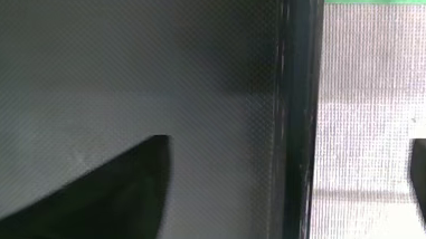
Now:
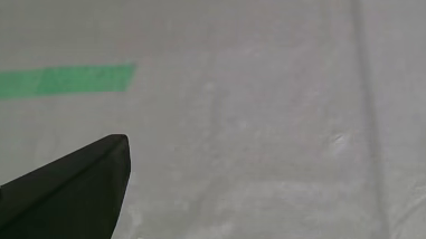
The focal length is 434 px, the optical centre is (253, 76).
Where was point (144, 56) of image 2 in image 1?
out of view
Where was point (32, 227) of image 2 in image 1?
on the gripper
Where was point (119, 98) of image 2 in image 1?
out of view
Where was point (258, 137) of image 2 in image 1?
out of view
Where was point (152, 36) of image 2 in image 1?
out of view
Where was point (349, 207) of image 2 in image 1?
out of view
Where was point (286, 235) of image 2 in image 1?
out of view
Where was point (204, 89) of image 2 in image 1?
out of view
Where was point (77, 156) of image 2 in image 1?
on the gripper
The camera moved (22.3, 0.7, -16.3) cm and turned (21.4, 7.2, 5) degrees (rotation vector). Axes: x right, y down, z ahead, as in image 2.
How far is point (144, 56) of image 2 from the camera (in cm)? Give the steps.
Match in image 1: out of view, so can't triangulate
Estimated depth ≈ 30.3 cm
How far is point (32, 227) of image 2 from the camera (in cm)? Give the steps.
Match in image 1: it moves with the camera, so can't triangulate
Estimated depth ≈ 6.7 cm
